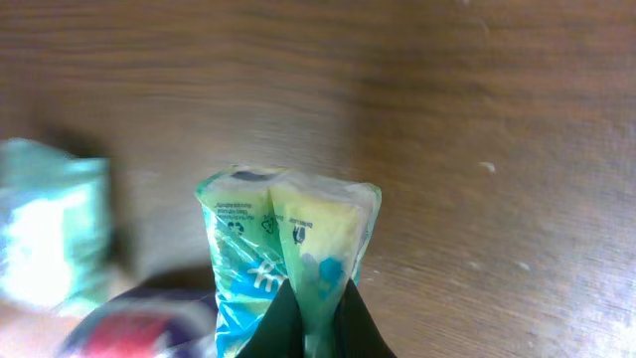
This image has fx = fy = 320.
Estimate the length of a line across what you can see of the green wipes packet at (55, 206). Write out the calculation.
Actual span ≈ 11.2 cm
Opposite edges: (55, 149), (55, 310)
Apparent span = 310 - 149 = 161 px
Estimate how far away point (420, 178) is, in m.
0.113
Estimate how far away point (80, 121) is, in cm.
20.8
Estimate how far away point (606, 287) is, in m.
0.097
